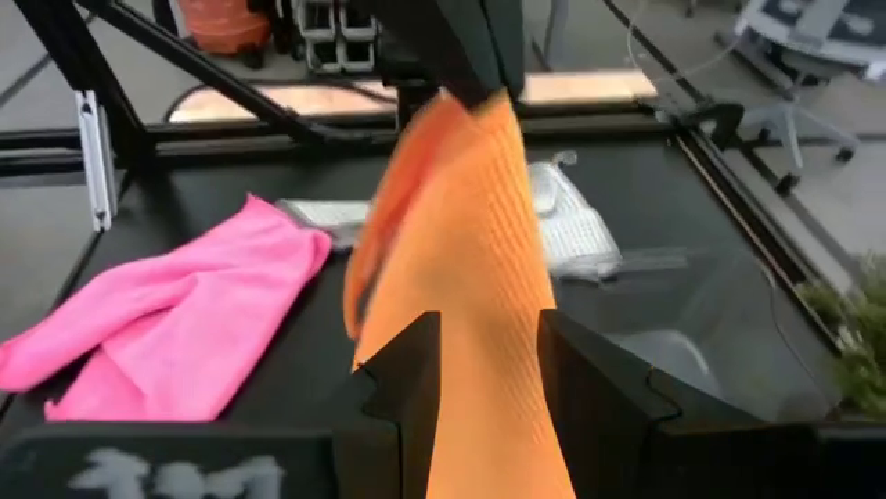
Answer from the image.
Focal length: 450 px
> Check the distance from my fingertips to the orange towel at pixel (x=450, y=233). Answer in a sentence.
I estimate 2.5 cm.
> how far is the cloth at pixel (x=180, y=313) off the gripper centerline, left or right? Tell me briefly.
24.4 cm left.
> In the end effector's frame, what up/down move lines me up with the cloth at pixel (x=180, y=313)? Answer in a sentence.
Shift 13.3 cm down.
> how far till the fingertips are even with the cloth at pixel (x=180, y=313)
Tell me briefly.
Estimated 25.2 cm.
